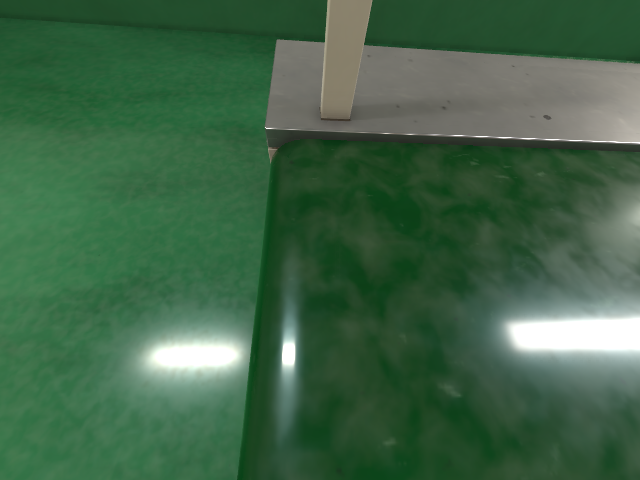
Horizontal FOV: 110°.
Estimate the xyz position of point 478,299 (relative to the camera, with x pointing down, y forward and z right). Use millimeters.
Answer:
(62, 235, 165)

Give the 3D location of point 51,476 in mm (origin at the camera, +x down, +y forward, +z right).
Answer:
(710, 678, -806)

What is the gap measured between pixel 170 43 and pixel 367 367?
261.2 centimetres

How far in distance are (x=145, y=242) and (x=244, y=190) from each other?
1.670ft

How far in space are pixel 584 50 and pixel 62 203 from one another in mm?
4119

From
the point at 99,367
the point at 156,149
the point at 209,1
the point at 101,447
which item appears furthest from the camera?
the point at 209,1

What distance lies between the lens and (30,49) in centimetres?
163.7

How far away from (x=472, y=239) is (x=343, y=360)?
204 millimetres

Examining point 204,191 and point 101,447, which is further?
point 204,191

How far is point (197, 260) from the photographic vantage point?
1007 millimetres

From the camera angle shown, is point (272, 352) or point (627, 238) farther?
point (627, 238)

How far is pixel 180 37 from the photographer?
1.839 metres

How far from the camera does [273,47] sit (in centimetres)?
186.0

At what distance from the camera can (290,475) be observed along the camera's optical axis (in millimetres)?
167

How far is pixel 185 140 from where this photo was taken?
1.329 m

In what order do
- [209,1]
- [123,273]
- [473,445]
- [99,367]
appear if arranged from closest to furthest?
[473,445] → [99,367] → [123,273] → [209,1]

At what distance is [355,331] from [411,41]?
8.766 ft

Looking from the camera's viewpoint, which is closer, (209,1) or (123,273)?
(123,273)

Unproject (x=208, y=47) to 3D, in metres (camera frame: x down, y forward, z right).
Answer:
(-1.533, 1.798, -0.888)

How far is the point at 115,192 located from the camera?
1.139 meters

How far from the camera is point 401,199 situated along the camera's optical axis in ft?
0.944

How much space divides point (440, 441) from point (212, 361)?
0.872m

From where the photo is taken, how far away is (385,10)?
180.7 cm
